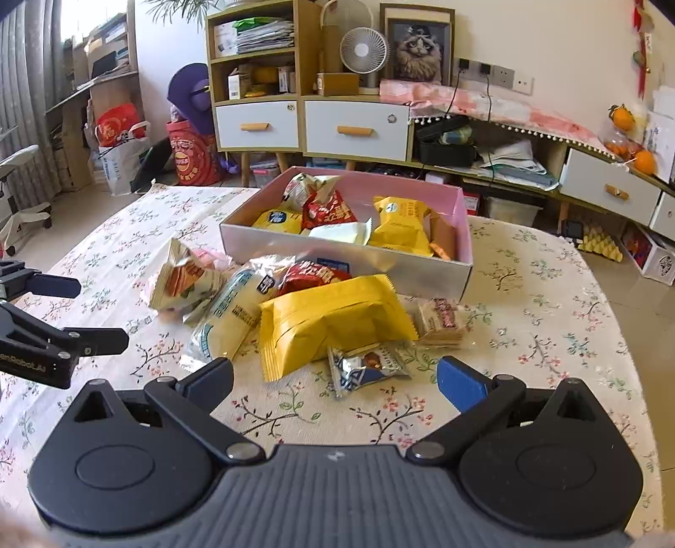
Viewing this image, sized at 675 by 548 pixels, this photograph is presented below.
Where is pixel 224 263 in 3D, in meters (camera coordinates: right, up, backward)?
(-0.114, 0.025, -0.311)

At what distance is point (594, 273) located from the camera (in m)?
0.84

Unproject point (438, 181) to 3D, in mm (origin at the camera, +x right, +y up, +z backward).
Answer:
(366, 372, -1024)

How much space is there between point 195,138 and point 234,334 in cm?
132.8

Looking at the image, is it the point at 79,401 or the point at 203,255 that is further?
the point at 203,255

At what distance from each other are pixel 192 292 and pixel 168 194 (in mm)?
386

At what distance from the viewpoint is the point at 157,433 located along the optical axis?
55mm

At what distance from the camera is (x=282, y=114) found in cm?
100.8

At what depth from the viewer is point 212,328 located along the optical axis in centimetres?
22.6

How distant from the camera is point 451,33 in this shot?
818mm

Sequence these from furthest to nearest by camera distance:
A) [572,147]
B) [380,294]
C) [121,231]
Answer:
[572,147]
[121,231]
[380,294]

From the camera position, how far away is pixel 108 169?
4.303 ft

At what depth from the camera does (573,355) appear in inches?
8.81

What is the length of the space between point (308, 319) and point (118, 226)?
429 mm

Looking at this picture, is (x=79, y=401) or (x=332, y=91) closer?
(x=79, y=401)

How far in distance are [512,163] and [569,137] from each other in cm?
24.4

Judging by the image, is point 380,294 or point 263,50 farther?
point 263,50

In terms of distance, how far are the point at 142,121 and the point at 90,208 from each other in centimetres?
57.4

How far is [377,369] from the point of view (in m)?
0.21

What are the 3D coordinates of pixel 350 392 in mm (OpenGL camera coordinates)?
(11, -74, -211)

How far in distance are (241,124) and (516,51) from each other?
1.13 metres

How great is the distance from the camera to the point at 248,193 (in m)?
0.49

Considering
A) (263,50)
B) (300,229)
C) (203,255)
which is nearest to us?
(203,255)
